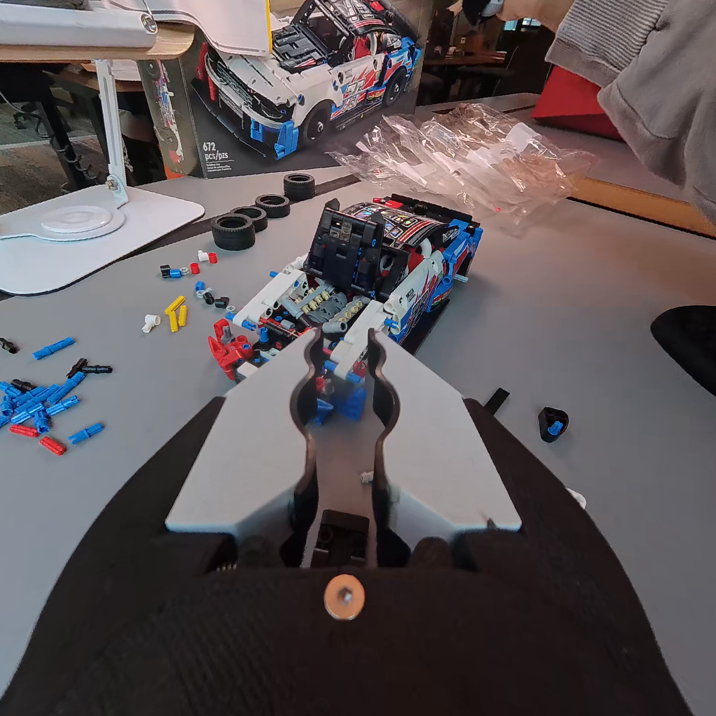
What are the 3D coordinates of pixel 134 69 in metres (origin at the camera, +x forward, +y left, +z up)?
(1.346, 0.890, 1.143)

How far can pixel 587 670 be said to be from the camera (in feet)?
0.14

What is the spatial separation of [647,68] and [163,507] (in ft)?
1.33

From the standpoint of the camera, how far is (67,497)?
16.2 centimetres

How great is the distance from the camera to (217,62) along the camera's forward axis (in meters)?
0.43

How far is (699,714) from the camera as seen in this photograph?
0.431 ft

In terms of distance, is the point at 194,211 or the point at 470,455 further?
the point at 194,211

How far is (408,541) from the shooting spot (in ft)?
0.24

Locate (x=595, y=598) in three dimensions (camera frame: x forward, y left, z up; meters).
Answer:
(0.054, -0.037, -0.038)

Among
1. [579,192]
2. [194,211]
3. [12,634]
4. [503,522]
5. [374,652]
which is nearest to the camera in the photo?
[374,652]

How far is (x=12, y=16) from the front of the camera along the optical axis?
0.728 feet

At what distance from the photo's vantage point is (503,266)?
0.39 meters

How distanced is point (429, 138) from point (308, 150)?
19.2 centimetres

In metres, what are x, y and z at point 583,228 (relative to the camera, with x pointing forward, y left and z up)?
(0.488, -0.313, 0.179)

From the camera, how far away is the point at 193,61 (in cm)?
41.5

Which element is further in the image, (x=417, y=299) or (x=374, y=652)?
(x=417, y=299)

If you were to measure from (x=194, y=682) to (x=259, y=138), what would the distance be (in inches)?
23.67

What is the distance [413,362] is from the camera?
0.11 metres

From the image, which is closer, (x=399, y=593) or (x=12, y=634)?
(x=399, y=593)

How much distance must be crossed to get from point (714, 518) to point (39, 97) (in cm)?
194.8

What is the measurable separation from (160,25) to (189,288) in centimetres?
22.8

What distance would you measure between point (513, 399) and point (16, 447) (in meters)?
0.30

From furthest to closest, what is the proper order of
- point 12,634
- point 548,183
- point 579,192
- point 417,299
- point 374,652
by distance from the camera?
1. point 579,192
2. point 548,183
3. point 417,299
4. point 12,634
5. point 374,652
